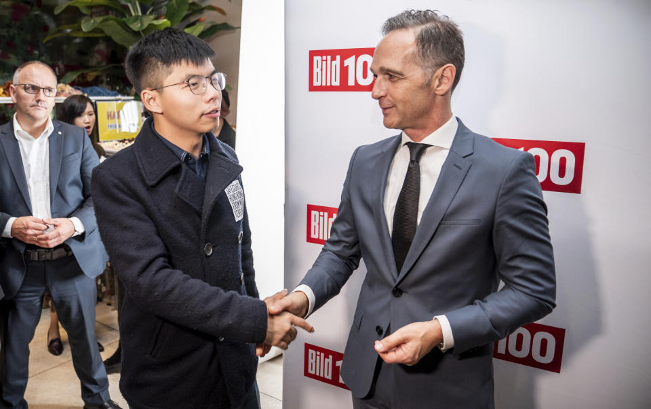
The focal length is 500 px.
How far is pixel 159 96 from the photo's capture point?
5.14ft

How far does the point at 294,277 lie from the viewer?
251 cm

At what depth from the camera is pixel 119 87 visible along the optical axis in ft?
19.3

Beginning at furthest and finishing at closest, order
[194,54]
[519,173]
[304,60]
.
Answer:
[304,60]
[194,54]
[519,173]

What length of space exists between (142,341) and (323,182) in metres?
1.11

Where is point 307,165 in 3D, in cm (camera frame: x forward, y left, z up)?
(238, 9, 19)

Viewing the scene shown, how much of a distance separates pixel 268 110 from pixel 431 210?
1.76m

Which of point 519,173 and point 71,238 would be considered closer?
point 519,173

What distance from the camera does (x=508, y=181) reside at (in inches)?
52.3

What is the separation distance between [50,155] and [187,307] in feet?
5.90

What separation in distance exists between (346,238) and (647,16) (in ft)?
4.03

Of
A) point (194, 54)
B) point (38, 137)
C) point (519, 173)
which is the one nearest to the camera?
point (519, 173)

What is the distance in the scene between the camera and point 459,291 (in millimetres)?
1406

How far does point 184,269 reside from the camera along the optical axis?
4.93 feet

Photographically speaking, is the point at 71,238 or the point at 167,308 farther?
the point at 71,238

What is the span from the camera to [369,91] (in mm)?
2178

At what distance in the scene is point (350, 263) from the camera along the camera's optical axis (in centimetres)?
176

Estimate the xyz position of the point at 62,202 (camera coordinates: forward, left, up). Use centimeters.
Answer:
(274, 144, 1)

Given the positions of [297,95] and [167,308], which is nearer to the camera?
[167,308]

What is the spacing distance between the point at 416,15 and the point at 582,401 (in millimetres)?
1573

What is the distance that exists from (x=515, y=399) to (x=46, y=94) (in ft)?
9.12

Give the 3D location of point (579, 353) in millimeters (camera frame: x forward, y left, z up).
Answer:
(1916, -972, -571)

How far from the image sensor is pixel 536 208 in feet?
4.35
